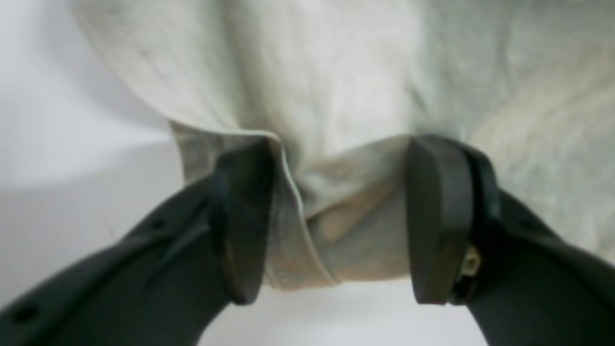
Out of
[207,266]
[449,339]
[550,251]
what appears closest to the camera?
[550,251]

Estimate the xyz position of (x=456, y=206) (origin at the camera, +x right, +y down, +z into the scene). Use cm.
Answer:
(3.3, 0.7, 8.1)

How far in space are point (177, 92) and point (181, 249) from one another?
0.06m

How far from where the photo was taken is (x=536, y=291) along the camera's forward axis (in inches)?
2.68

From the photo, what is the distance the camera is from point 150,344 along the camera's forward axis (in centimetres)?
7.5

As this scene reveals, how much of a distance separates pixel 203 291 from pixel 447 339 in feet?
0.30

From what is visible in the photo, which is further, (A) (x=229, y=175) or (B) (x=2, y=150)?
(B) (x=2, y=150)

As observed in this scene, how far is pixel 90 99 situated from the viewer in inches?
5.71

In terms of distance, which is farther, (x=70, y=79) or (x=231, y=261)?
(x=70, y=79)

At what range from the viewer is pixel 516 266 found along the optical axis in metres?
0.07

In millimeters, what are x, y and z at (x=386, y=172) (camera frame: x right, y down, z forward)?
(23, 0, 110)

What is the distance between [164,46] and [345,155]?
0.06m

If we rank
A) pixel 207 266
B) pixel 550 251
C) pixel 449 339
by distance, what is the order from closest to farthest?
pixel 550 251 < pixel 207 266 < pixel 449 339

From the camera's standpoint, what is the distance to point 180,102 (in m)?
0.12

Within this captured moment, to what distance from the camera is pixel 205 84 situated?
11.7 cm

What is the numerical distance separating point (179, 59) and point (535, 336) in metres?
0.11

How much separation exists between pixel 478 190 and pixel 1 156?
0.579 ft

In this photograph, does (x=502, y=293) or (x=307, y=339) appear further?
(x=307, y=339)

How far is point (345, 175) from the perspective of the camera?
0.11m

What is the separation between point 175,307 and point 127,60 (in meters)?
0.07

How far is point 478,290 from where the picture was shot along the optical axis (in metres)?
0.09

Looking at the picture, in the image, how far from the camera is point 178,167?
0.468 feet

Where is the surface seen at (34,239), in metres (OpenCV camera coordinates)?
(-0.114, 0.028, 0.174)
